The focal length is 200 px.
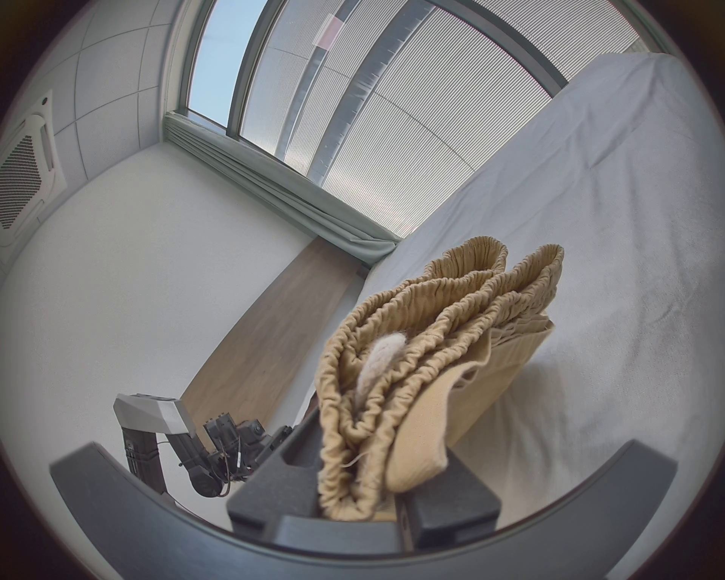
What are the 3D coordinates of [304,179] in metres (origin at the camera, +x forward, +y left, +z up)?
(1.125, 0.362, 0.711)

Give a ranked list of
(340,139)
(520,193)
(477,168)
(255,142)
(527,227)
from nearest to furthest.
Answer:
(527,227) → (520,193) → (477,168) → (340,139) → (255,142)

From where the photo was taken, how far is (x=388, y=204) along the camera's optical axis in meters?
1.159

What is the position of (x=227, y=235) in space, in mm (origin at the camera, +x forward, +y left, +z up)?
(1092, 871, 361)

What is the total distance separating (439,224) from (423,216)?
1.342 ft

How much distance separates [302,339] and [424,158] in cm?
118.9

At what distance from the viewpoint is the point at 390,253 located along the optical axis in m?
1.250

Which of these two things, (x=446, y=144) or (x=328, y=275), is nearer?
(x=446, y=144)

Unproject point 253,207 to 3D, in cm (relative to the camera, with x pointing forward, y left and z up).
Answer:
(129.4, 80.8, 62.3)

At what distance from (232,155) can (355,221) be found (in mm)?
1058

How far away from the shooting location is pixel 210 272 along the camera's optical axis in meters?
0.940

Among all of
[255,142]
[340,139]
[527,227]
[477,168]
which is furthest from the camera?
[255,142]

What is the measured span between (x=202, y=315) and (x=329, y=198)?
3.259 feet

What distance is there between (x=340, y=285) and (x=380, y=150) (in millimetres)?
863

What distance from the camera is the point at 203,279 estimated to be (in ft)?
2.957

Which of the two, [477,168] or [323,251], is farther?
[323,251]

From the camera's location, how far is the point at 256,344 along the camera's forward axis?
2.872ft

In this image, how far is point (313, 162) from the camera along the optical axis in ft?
3.723

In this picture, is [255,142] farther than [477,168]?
Yes

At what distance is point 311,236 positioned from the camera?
1.398 m

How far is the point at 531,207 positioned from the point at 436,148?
2.659ft

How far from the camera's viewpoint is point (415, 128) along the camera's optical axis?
0.836 metres

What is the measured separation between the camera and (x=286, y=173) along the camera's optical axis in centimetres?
112.3
